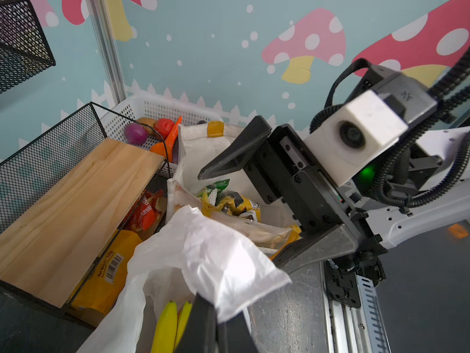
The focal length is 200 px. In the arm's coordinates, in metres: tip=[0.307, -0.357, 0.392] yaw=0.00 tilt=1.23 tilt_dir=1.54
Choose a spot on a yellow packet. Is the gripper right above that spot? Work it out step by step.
Yellow packet: at (98, 294)
Spot straight below the gripper: (196, 350)
Offset right in the picture ≈ -0.167 m
Offset up in the picture ≈ 0.059 m
Picture right, in the arm's axes = (cos(yaw), sin(yaw)) = (cos(0.00), sin(0.00)) = (1.000, 0.000)
Picture up, in the arm's axes = (-sin(yaw), cos(yaw)) = (0.000, 1.000)
Move = offset right × picture right + offset up × picture up = -0.167 × (1.000, 0.000) + 0.059 × (0.000, 1.000) = (-0.167, 0.059) m
Goal = tip + move = (0.307, -0.357) + (-0.167, 0.059) = (0.140, -0.298) m
Length of the move = √((-0.167)² + 0.059²) = 0.177 m
Lined up (within 0.02 m)? 0.177 ≥ 0.02, so no
